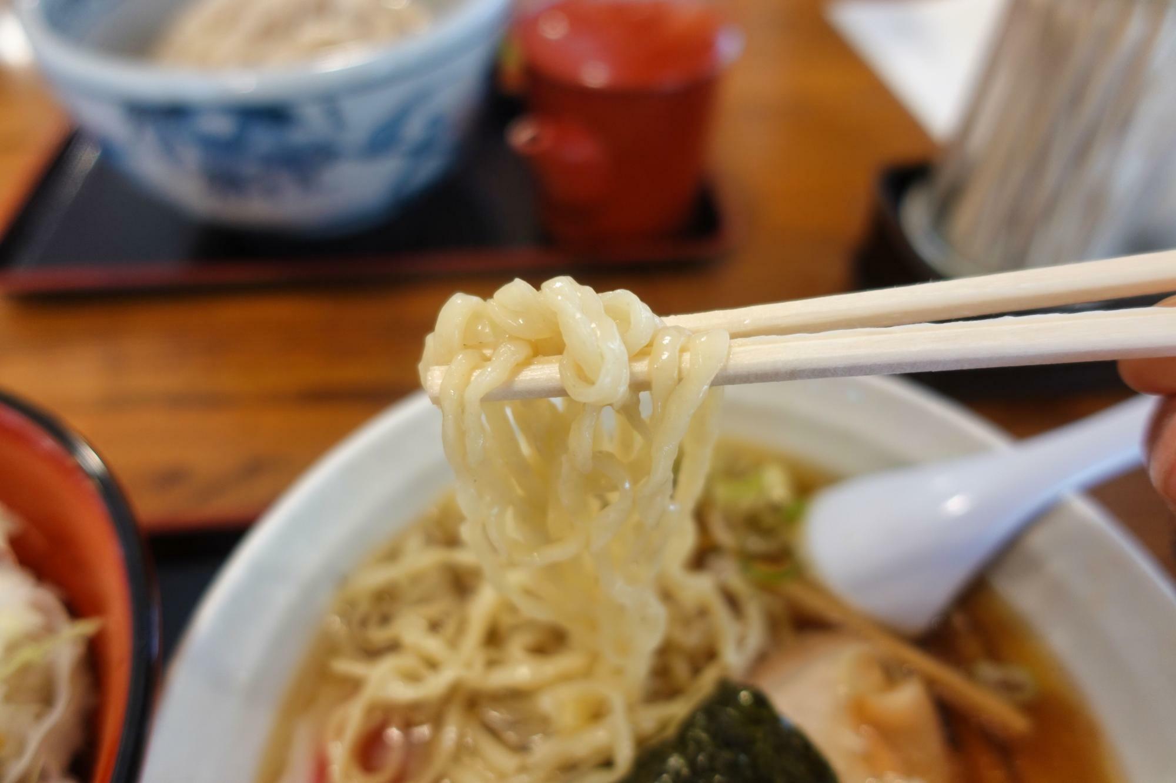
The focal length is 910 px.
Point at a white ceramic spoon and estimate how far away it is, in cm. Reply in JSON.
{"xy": [952, 514], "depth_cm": 19.9}
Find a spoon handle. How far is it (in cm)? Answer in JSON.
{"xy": [1086, 448], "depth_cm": 19.8}
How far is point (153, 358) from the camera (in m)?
0.26
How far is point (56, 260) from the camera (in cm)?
28.1
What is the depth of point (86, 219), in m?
0.30
